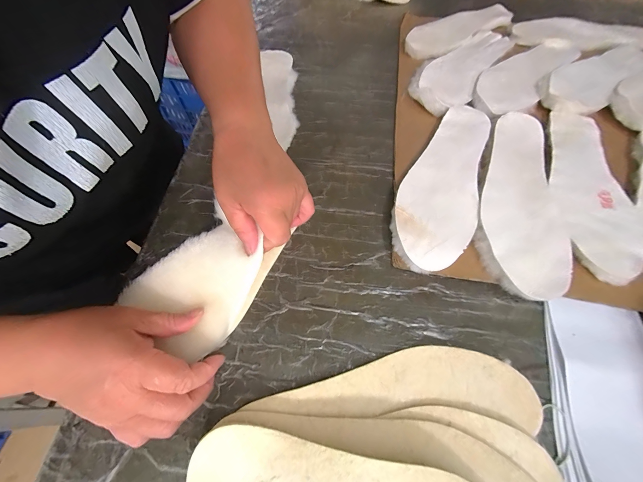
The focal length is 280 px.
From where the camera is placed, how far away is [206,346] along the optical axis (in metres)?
0.252

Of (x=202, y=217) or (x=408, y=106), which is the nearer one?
(x=202, y=217)

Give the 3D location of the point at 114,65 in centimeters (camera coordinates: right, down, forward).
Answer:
(-15.2, -12.8, 20.2)

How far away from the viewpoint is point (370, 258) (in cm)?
32.4

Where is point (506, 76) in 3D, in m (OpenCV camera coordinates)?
(0.308, -0.275, 0.462)

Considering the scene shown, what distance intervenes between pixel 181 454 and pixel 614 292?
1.475 ft

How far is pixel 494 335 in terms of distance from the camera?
0.928 ft

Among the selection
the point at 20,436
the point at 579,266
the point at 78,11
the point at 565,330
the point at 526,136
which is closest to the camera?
the point at 78,11

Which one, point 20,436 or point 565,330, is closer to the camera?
point 565,330

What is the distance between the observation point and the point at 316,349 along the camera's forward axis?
27.3cm

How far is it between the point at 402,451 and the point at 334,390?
0.221ft

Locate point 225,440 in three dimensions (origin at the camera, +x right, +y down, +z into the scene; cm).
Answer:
(-7.2, 14.9, 20.6)

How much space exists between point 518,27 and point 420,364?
0.678m

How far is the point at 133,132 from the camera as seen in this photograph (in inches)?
9.51

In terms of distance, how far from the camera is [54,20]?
0.542 ft

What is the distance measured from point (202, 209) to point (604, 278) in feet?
1.516

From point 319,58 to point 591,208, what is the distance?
1.580ft

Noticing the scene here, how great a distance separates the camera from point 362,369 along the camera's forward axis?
0.257 metres

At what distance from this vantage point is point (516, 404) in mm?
246

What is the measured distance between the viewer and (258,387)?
0.254 m

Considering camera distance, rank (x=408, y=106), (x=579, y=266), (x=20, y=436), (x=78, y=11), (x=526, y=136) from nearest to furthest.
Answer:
(x=78, y=11) → (x=579, y=266) → (x=526, y=136) → (x=408, y=106) → (x=20, y=436)

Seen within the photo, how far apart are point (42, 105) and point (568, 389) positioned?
472 millimetres

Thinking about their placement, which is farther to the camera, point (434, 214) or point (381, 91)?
point (381, 91)
